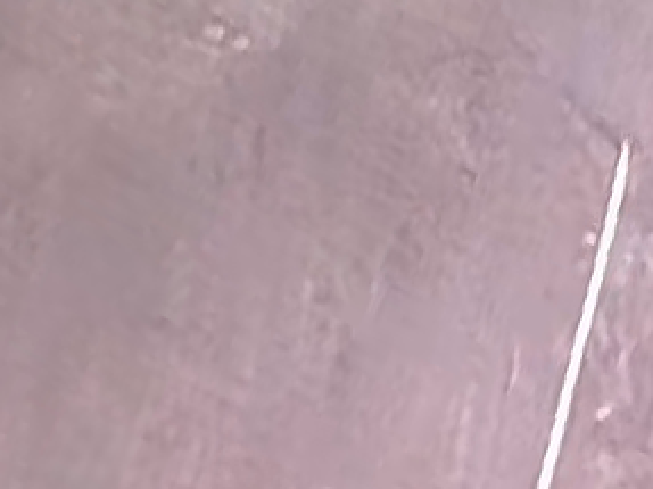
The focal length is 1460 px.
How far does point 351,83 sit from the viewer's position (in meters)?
0.841

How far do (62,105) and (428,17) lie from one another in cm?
21.4

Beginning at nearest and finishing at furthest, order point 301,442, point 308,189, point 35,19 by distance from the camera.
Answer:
point 301,442, point 308,189, point 35,19

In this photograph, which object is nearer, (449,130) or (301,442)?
(301,442)

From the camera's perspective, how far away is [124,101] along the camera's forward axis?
0.854 meters

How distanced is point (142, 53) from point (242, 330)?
0.628ft

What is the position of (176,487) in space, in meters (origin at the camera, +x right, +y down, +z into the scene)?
(-0.071, 0.117, 0.718)

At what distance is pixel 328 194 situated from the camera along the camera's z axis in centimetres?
80.2

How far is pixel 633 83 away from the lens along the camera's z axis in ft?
2.647

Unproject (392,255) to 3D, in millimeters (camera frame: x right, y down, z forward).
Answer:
(35, 6, 775)

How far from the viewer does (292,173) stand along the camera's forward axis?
0.815 m

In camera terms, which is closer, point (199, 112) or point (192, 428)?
point (192, 428)

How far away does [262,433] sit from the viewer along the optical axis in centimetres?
73.3

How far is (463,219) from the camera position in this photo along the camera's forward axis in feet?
2.555

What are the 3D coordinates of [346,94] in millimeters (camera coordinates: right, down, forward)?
(12, -85, 837)

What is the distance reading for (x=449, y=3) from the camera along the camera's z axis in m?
0.854

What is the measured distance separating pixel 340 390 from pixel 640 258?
6.70 inches

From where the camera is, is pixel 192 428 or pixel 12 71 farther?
pixel 12 71

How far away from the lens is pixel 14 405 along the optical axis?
76.0 cm

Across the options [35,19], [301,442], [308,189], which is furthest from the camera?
[35,19]

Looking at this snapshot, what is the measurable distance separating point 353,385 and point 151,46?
0.251 metres

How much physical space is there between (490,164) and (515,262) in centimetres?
6.2

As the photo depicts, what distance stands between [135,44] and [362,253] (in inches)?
7.77
